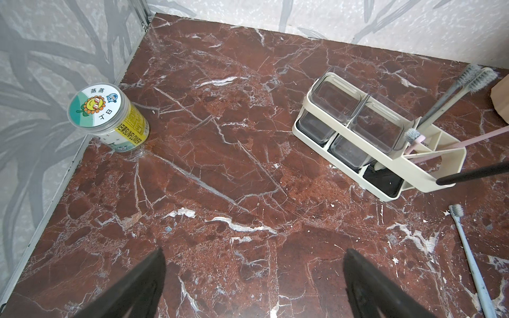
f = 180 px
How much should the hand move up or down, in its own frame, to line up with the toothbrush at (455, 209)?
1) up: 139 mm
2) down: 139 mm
2)
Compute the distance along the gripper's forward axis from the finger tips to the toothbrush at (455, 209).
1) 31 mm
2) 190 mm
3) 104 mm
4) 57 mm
2)
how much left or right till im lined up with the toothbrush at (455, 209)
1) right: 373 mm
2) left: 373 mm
1)
